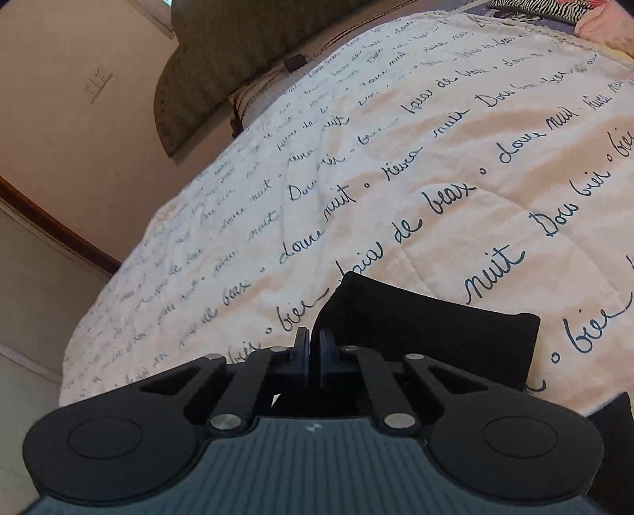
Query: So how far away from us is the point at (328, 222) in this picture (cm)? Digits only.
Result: 23.1
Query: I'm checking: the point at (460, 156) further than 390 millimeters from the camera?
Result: No
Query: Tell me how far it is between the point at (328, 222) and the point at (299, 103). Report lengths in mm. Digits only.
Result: 283
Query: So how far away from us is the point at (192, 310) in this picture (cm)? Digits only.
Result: 29.8
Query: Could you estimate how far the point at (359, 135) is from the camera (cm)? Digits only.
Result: 26.7
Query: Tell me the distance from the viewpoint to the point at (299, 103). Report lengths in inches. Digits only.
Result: 16.0
